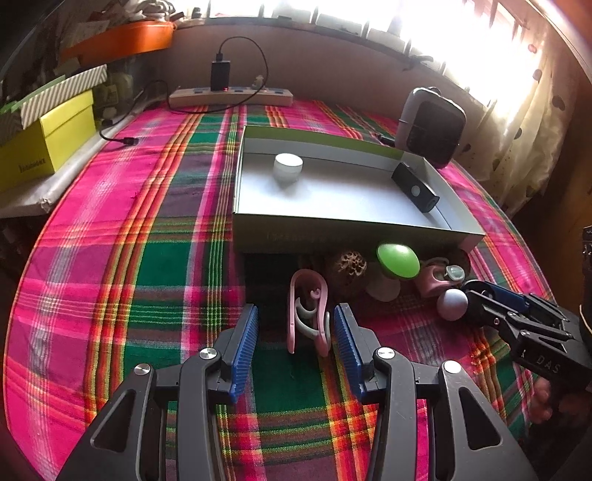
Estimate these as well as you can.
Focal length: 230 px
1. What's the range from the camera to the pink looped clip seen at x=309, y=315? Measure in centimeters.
I'd estimate 12.2 cm.
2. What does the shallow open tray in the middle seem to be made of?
It looks like it's made of cardboard, like a box or its lid.
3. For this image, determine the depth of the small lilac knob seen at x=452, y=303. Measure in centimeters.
13.7 cm, roughly.
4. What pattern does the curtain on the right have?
The pale curtain is scattered with dark spots.
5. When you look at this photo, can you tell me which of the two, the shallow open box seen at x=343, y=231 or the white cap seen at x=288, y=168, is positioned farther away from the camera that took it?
The white cap is further away.
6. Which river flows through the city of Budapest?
The Danube flows through Budapest.
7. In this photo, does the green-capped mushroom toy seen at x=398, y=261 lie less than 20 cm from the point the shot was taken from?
yes
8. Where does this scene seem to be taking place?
It looks like a cluttered indoor room, with a table set up near a bright, curtained window.
